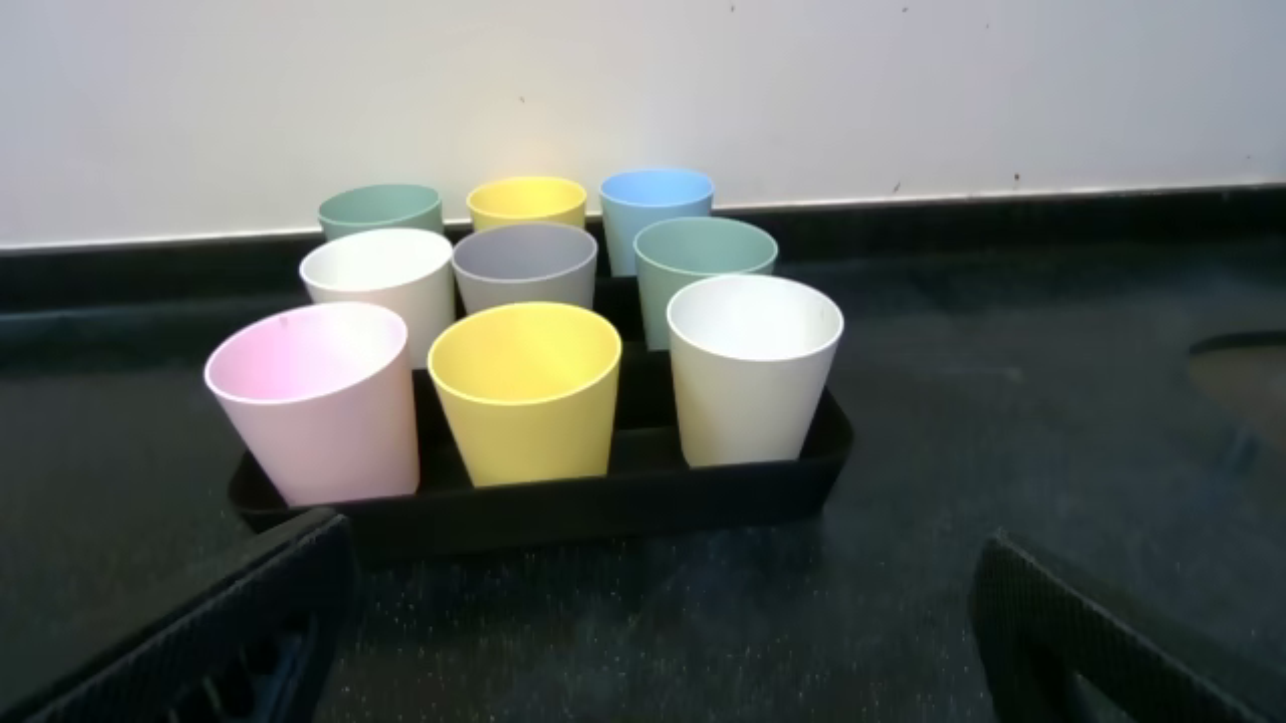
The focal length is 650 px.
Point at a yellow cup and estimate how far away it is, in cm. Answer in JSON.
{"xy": [525, 360], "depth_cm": 30.1}
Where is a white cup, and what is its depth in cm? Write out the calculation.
Location: (756, 324)
Edges: (751, 275), (766, 459)
Apparent size = √((766 − 751)² + (459 − 275)²) = 185 px
True size ≈ 8.5 cm
Depth = focal length × true size / apparent size = 650 × 8.5 / 185 = 29.9 cm
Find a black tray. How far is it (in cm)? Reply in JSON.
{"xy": [654, 495], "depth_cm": 26.9}
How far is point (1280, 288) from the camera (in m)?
0.49
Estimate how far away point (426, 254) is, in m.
0.35
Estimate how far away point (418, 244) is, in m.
0.35
